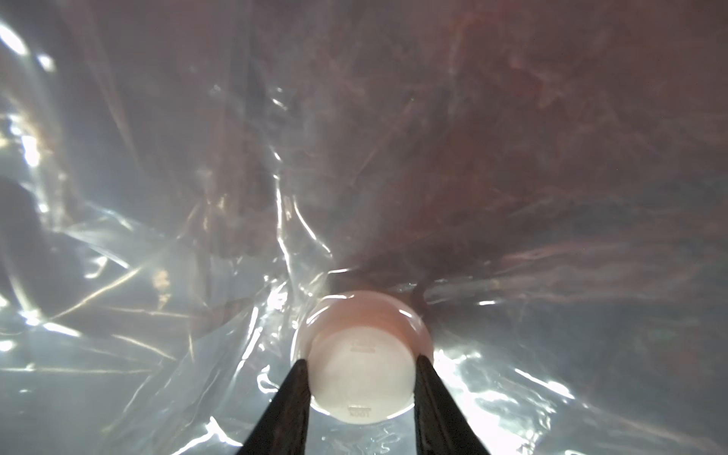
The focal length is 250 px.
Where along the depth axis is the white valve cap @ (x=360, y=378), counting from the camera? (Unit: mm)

88mm

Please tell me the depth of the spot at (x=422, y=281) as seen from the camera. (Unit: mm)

97mm

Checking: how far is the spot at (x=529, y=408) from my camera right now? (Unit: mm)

98mm

